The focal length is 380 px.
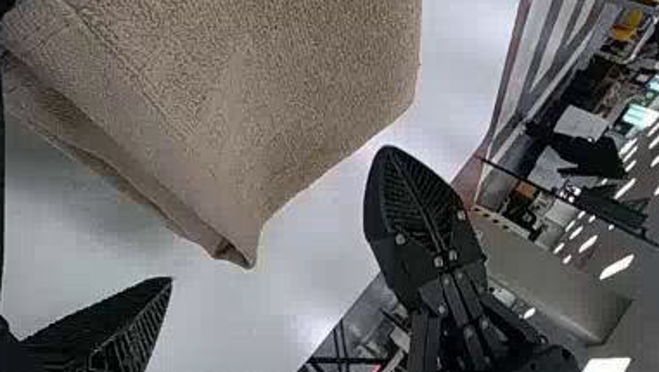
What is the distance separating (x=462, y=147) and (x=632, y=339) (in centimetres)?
556.6

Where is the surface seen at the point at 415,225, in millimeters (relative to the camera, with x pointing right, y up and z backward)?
(48, -22, -208)

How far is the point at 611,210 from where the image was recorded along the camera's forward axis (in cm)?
430.8

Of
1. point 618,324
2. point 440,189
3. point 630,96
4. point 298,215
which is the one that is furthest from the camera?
point 630,96

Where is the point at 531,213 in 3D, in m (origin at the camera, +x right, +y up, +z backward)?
(4.309, -0.591, -8.064)

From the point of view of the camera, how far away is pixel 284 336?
502 mm

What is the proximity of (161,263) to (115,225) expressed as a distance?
0.173 ft

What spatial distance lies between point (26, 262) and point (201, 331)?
0.183 metres

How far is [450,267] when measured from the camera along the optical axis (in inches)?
8.08

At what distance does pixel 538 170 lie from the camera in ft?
26.428

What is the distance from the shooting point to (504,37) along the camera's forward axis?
524 mm

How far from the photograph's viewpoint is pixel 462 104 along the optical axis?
0.546 meters

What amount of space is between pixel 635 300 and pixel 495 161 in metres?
2.566

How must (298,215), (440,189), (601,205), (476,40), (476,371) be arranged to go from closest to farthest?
(476,371) → (440,189) → (298,215) → (476,40) → (601,205)

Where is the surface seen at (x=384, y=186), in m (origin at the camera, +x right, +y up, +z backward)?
(0.031, 0.000, -0.215)

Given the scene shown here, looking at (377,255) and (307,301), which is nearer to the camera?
(377,255)

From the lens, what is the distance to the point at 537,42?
3881 millimetres

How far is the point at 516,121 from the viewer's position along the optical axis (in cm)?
535.6

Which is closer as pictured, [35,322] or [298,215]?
[35,322]

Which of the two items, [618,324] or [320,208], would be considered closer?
[320,208]

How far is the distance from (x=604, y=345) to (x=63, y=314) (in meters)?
6.542

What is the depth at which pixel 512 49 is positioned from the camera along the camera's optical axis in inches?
132.90
